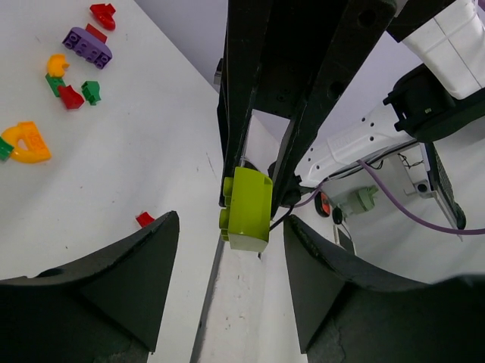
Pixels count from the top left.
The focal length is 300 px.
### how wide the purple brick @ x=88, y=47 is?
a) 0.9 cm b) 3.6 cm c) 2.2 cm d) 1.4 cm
b

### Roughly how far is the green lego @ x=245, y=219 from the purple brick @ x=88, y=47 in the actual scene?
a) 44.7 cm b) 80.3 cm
a

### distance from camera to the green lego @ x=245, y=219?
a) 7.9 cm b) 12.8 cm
b

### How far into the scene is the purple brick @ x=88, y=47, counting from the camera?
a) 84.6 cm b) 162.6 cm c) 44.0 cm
c

